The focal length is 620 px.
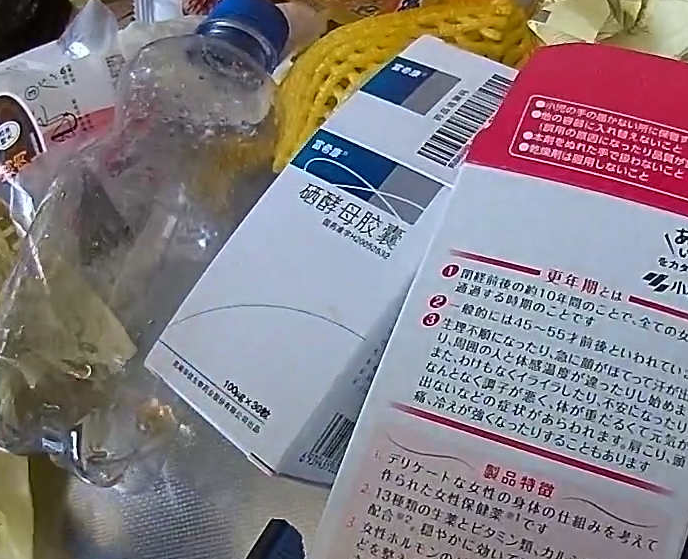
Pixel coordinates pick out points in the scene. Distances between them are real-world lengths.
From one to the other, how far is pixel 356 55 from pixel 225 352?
92 mm

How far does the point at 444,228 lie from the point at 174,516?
0.387ft

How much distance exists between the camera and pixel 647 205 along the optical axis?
3.82 inches

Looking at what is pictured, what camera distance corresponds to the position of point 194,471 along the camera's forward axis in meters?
0.170

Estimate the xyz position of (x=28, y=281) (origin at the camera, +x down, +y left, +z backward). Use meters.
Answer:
(-0.003, 0.085, -0.150)

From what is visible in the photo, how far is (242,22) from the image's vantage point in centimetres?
19.2

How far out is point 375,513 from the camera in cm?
9.1

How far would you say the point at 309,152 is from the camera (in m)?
0.144

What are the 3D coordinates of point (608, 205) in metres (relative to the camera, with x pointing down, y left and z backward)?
(-0.014, -0.045, -0.099)

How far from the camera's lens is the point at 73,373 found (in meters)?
0.144

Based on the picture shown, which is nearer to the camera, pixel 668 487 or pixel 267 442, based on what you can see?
pixel 668 487

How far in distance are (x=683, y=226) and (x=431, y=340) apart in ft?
0.157

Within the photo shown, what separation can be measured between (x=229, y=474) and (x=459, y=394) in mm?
95

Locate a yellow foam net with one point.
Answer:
(395, 49)

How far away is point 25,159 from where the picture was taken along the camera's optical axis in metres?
0.177

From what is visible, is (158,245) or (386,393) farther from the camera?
(158,245)

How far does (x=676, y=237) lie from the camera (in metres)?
0.093

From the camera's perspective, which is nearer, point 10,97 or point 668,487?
point 668,487
